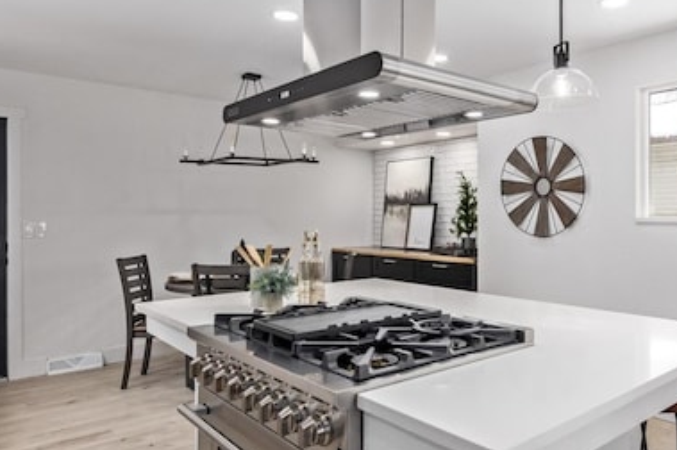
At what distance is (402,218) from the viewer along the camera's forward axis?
6.41 meters

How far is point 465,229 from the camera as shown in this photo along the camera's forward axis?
5.36 m

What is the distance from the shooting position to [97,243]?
203 inches

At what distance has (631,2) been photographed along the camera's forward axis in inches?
109

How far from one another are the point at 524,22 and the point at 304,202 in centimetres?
364

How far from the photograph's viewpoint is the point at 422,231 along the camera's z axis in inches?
241

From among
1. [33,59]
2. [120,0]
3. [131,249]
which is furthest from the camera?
[131,249]

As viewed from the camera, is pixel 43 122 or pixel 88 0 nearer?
pixel 88 0

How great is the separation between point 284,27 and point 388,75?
2.22m

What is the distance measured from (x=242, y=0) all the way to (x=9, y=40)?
1.83m

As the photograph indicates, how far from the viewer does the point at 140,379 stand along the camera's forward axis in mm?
4698

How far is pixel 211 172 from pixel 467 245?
259cm

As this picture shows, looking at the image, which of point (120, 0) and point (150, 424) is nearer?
point (120, 0)

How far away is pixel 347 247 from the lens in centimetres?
672

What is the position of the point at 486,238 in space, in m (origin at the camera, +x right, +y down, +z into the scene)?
(1.22, 0.11, 4.45)

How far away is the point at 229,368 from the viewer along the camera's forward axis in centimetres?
164

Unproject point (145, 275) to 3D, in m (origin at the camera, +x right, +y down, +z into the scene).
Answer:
(-1.54, 0.41, 4.84)

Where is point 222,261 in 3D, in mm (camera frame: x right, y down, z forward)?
(-1124, 360, 5816)

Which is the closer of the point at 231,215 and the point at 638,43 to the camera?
the point at 638,43

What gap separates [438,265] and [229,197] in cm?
220

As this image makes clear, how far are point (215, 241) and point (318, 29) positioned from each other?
4.12 metres

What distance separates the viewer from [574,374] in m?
1.28

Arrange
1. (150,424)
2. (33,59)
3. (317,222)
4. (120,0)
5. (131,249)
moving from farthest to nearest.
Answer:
(317,222) > (131,249) > (33,59) > (150,424) > (120,0)
